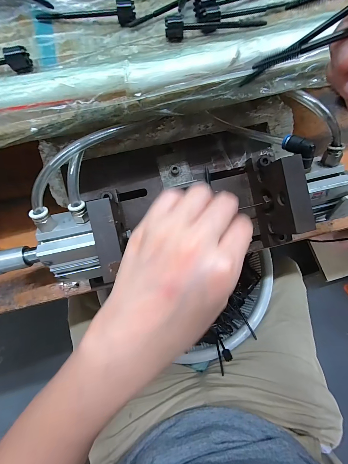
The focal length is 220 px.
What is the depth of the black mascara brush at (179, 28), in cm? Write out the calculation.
Opposite edges: (165, 24), (266, 24)
Actual size across the view ≈ 8.9 cm
Size in the image = 266 - 165 = 101 px
Depth = focal length · actual size / size in the image = 220 · 8.9 / 101 = 19.4 cm
